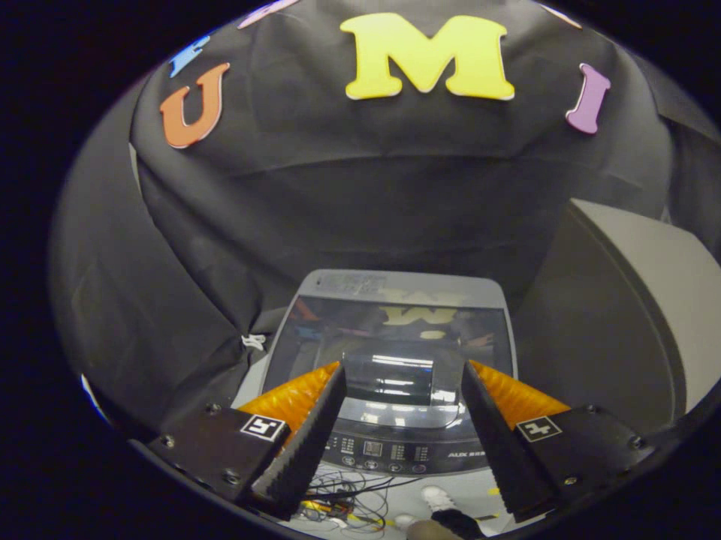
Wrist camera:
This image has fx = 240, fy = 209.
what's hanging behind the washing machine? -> black fabric backdrop
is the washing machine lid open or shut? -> shut
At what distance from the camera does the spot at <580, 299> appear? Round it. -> Approx. 19 cm
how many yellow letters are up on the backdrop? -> one
